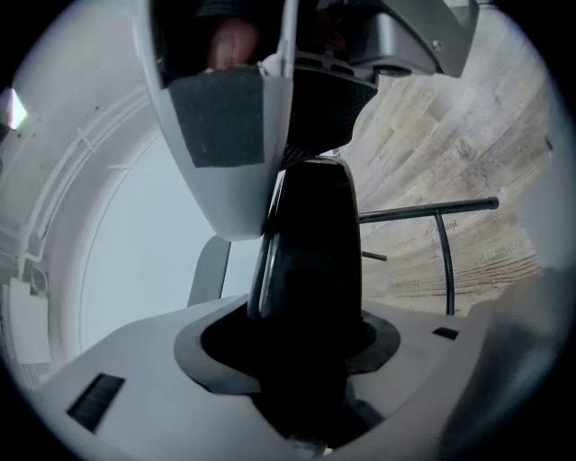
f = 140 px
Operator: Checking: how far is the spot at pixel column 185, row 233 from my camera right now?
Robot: 77.1 centimetres.
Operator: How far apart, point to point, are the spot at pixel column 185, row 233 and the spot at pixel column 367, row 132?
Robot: 138.4 centimetres.
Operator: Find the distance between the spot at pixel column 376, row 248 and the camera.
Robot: 58.2 centimetres.
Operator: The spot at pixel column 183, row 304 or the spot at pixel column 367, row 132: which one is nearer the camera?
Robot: The spot at pixel column 183, row 304.
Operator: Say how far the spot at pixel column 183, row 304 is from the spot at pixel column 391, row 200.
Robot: 123.5 centimetres.
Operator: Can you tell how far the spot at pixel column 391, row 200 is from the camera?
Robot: 52.1 centimetres.
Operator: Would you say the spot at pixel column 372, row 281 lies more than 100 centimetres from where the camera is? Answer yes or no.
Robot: No.
